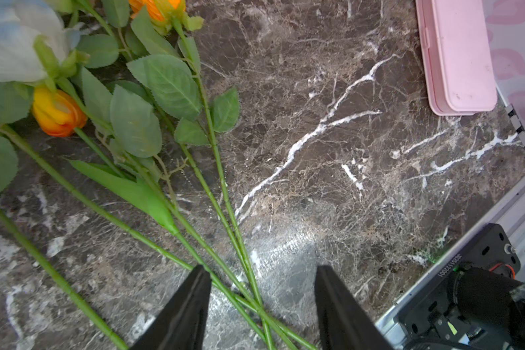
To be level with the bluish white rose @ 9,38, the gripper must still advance 11.1 centimetres.
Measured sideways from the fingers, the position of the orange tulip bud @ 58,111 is 17.3 centimetres left.
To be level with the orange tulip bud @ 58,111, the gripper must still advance 12.0 centimetres.
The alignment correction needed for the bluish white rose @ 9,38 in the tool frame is 17.8 centimetres left and 8.3 centimetres up.
